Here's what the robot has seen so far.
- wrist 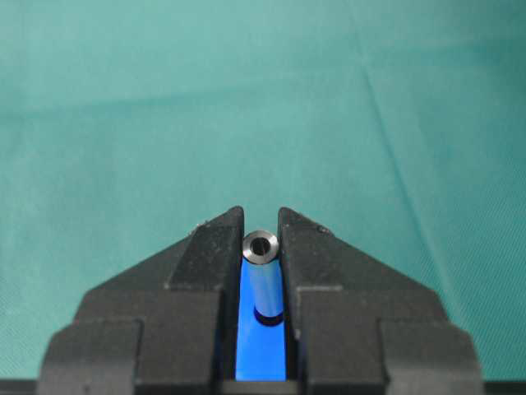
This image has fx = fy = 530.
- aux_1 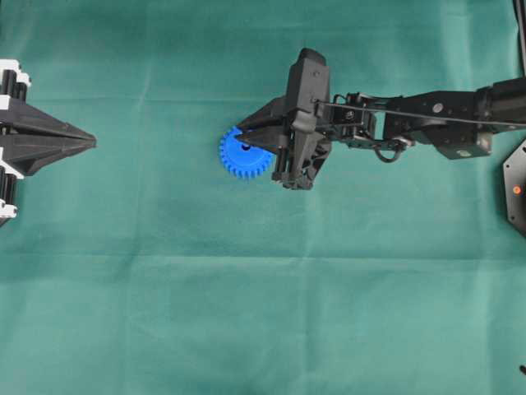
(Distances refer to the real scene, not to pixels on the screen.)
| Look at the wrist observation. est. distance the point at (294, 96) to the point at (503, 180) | 12.8cm. |
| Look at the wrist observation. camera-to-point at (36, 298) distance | 26.8cm. |
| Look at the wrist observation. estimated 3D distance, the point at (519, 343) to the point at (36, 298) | 23.4cm. |
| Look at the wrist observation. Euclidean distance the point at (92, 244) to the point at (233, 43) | 15.9cm. |
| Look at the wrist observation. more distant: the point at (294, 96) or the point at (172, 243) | The point at (294, 96). |
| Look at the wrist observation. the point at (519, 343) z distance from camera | 24.6cm. |
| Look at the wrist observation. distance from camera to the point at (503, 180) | 28.9cm. |
